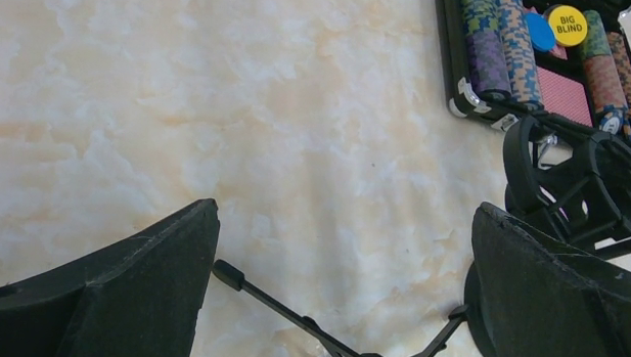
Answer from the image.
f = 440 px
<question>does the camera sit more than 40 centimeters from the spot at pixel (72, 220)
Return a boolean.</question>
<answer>False</answer>
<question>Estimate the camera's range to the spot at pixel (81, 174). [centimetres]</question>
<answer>26.9 centimeters.</answer>
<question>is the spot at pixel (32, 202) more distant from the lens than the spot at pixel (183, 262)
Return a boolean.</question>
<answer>True</answer>
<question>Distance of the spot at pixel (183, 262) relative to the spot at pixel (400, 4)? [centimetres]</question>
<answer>39.6 centimeters.</answer>
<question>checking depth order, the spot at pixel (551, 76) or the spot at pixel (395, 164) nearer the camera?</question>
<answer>The spot at pixel (395, 164).</answer>
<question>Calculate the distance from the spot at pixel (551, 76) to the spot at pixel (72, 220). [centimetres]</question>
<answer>47.3 centimeters.</answer>
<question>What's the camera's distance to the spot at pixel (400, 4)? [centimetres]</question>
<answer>44.0 centimeters.</answer>
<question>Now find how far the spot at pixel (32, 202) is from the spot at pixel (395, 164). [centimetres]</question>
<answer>25.4 centimeters.</answer>
